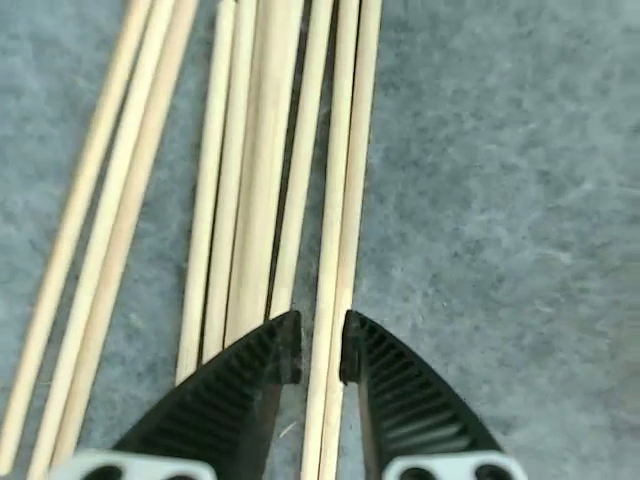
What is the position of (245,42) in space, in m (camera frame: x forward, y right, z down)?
(0.129, -0.025, -0.056)

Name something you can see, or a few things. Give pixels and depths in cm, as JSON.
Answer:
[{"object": "others", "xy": [251, 150], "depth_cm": 13.4}]

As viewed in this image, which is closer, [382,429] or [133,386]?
[382,429]

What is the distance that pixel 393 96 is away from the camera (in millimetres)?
136

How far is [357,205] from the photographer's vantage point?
5.40 inches

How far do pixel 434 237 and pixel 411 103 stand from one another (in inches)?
1.64

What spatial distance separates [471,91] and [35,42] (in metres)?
0.128

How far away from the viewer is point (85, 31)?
0.129m

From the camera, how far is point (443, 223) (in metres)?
0.141

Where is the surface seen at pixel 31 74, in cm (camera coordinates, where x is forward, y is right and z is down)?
(13.0, -8.6, -4.8)

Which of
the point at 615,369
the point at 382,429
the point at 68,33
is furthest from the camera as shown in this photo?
the point at 615,369

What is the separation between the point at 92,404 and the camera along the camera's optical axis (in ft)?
0.463

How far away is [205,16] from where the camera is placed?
13.1 cm

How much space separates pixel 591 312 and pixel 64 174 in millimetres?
170

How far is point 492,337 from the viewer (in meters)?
0.146

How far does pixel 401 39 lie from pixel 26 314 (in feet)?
0.459

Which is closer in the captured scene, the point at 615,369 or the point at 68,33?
the point at 68,33

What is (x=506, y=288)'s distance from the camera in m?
0.145
